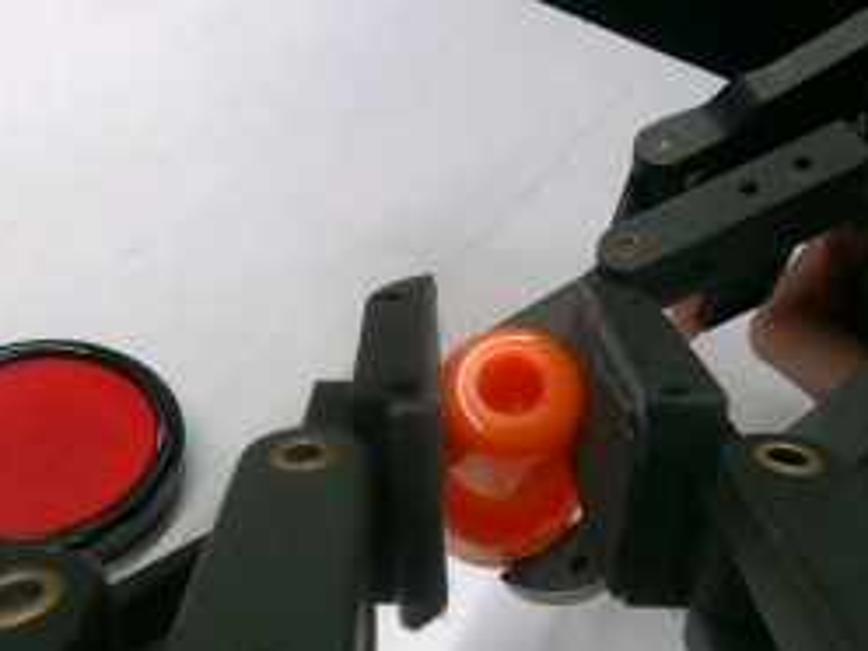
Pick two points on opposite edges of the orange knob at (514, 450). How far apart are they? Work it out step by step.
Real size ≈ 3.4 cm
Edge pixels: (511, 327), (517, 557)
Size in pixels = √((517 - 511)² + (557 - 327)²) = 230 px
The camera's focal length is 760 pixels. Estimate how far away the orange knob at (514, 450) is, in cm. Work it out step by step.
Distance from the camera = focal length · real size / size in pixels = 760 · 3.4 / 230 = 11.2 cm
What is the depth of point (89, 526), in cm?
17.4
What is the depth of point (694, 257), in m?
0.134
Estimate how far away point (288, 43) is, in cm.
36.4
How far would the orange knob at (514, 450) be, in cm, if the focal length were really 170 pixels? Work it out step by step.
Distance from the camera = focal length · real size / size in pixels = 170 · 3.4 / 230 = 2.5 cm
